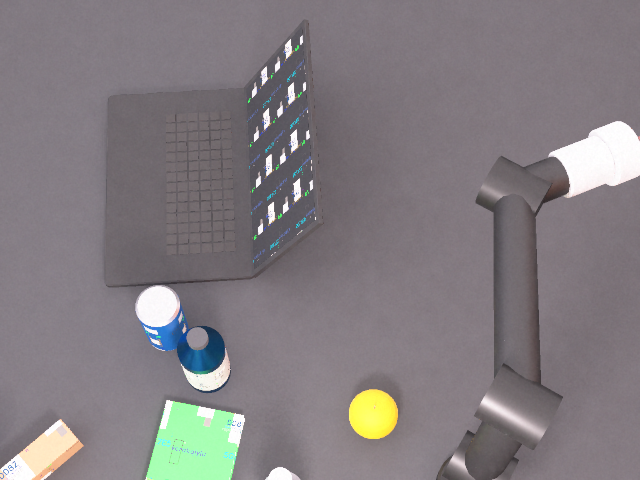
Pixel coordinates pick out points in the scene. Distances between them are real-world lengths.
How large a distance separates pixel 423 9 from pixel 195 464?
0.910 meters

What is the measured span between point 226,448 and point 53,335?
0.337 m

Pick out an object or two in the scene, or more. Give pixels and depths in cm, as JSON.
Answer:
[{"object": "can", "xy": [161, 316], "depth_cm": 155.6}, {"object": "laptop", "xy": [213, 176], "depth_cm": 177.2}]

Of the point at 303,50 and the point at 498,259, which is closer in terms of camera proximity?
the point at 498,259

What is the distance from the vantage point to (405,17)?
1.917 metres

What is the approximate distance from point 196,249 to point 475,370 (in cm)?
48.5

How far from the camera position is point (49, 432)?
61.81 inches

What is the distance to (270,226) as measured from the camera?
5.466ft

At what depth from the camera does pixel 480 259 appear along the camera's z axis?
1.724m

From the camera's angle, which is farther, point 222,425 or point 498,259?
point 222,425

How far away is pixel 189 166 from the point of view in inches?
70.06

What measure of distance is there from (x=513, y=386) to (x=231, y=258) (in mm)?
620

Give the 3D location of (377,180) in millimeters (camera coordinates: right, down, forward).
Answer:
(97, -100, 1783)

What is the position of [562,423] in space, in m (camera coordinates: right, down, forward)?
(0.369, 0.279, 1.614)

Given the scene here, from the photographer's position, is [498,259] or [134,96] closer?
[498,259]

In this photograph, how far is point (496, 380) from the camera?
4.056 ft

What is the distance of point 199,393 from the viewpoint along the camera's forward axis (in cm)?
163.4

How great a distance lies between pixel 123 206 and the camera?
5.743 feet
